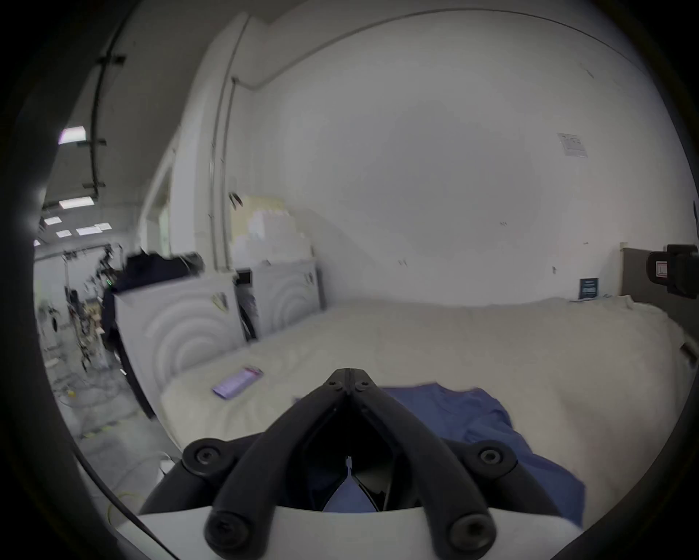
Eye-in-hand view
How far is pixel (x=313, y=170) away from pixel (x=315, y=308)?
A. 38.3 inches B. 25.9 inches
A
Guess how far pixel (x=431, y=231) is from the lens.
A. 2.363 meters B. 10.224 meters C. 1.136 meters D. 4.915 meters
C
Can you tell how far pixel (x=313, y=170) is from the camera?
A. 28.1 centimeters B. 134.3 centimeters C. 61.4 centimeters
B
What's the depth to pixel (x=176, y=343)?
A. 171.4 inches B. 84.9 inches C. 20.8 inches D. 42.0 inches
C
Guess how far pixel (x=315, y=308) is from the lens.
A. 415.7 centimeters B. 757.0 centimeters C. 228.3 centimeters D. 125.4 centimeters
D
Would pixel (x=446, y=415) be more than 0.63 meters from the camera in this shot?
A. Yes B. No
B
